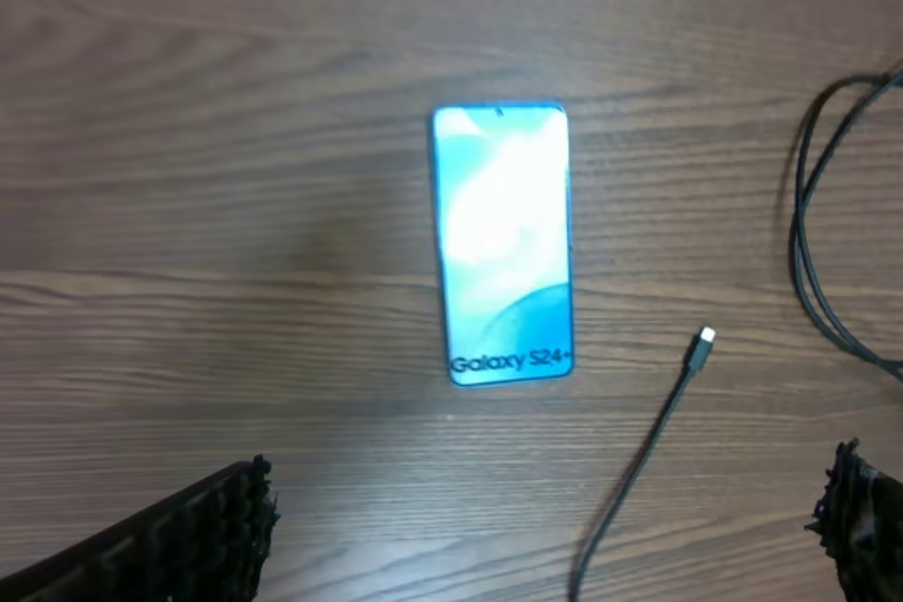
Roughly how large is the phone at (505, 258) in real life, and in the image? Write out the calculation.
True size ≈ 15.5 cm
Edges: (498, 104), (512, 380)
Size in pixels = √((512 − 498)² + (380 − 104)²) = 276 px
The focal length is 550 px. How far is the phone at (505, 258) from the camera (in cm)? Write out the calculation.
Depth = focal length × true size / size in pixels = 550 × 15.5 / 276 = 30.9 cm
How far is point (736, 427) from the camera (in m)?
0.37
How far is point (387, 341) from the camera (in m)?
0.31
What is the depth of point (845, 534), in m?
0.09
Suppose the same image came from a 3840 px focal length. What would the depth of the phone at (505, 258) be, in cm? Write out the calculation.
Depth = focal length × true size / size in pixels = 3840 × 15.5 / 276 = 215.7 cm
